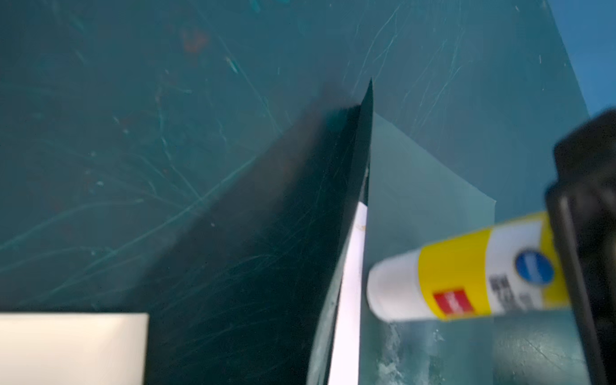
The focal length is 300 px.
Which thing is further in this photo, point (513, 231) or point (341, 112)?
point (341, 112)

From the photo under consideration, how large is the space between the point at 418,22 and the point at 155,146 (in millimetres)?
157

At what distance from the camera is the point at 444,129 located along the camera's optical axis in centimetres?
17.5

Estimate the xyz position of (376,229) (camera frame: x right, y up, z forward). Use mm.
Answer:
(30, -16, 130)

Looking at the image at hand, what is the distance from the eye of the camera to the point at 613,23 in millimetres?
312

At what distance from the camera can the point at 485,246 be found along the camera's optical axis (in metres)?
0.093

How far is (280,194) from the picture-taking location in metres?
0.107

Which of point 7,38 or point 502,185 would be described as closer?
point 7,38

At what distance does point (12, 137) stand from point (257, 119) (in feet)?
0.208

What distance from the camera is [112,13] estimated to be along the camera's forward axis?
9.0 centimetres

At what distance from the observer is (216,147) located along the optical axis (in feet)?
0.321

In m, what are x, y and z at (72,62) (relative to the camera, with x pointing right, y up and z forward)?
(-0.060, 0.030, 0.082)

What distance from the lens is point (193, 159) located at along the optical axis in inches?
3.66

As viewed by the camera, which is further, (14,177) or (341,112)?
(341,112)

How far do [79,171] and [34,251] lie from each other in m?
0.020

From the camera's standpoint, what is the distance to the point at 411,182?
0.150 m

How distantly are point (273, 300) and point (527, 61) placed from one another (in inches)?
11.47

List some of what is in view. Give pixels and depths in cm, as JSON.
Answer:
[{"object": "white card", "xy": [350, 305], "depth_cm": 11.3}]
